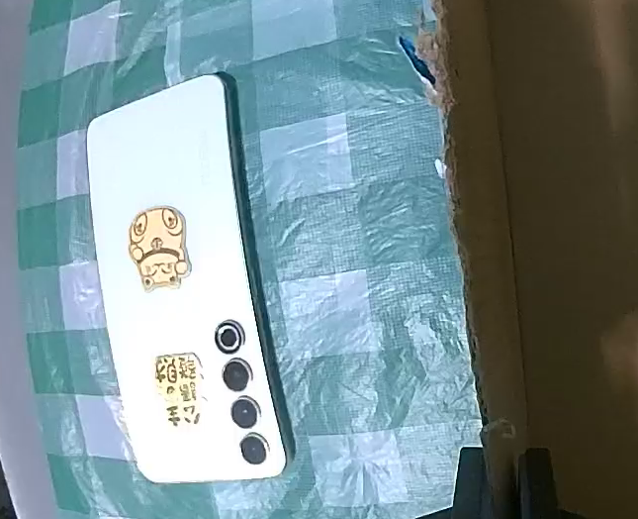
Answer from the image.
The camera sees the white phone near (185,282) at a depth of 23.9 centimetres.
Judging by eye, the green checked tablecloth near (323,15) is 22.4 centimetres from the camera.
Seen from the camera, point (316,327) lies at a depth of 22.5 centimetres.
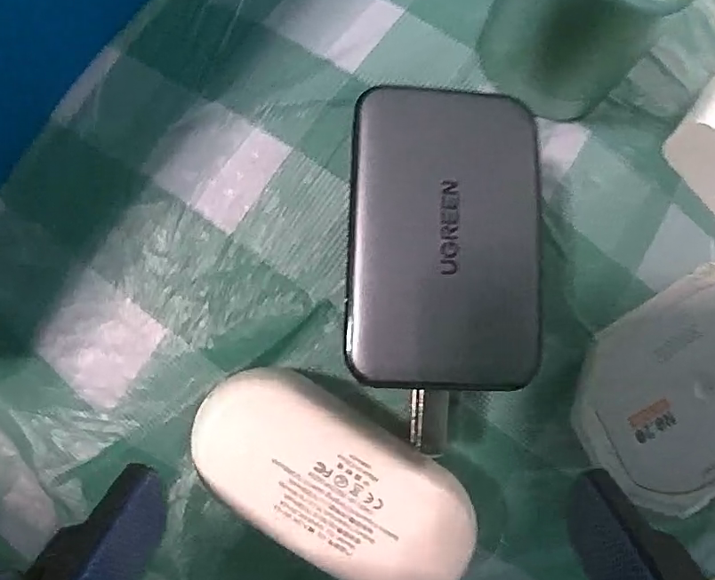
The camera sees the grey UGREEN charger near (445,242) at a depth of 11.5 centimetres.
Judging by eye, the white oval case near (334,484) is 12.0 centimetres from the camera.
Seen from the camera, the octagonal white case near (698,393) lies at a depth of 11.8 centimetres.
